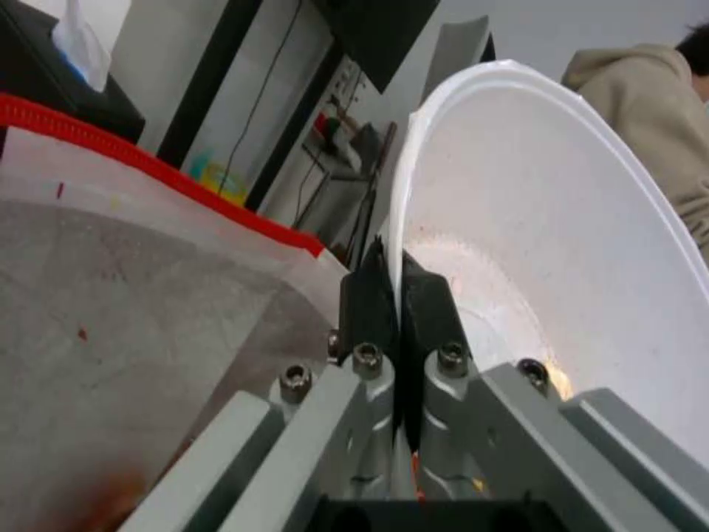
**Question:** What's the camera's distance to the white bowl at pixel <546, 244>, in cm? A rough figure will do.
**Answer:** Approximately 22 cm.

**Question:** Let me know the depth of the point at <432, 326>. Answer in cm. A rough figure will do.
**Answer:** Looks like 10 cm.

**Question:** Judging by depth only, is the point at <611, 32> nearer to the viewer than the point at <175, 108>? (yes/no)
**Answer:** No

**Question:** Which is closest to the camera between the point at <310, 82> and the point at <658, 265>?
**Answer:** The point at <658, 265> is nearer.

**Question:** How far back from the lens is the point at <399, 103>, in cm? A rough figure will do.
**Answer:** 250 cm.

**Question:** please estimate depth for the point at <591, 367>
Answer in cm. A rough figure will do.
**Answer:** It's roughly 22 cm from the lens.

